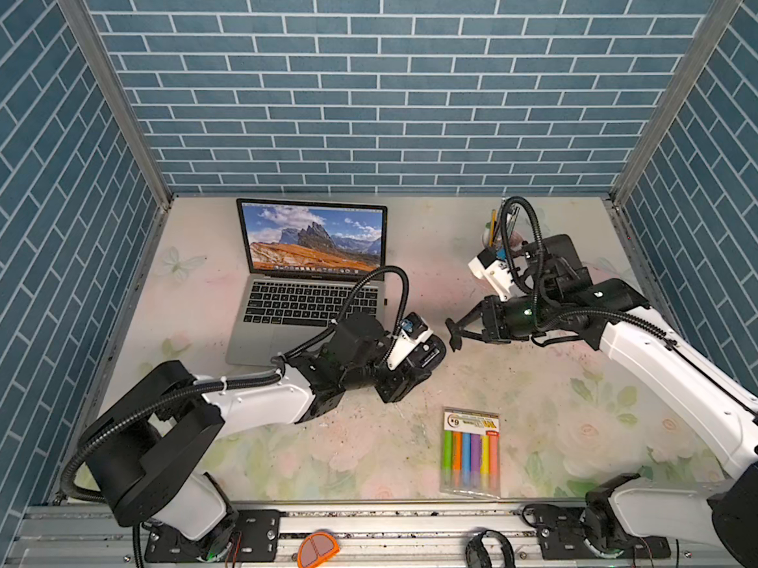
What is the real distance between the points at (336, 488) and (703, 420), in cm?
56.4
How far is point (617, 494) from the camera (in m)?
0.643
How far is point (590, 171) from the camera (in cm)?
122.1
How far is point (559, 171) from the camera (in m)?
1.224
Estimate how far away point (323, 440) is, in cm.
85.4
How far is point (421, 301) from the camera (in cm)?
104.6
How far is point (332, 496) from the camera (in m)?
0.794
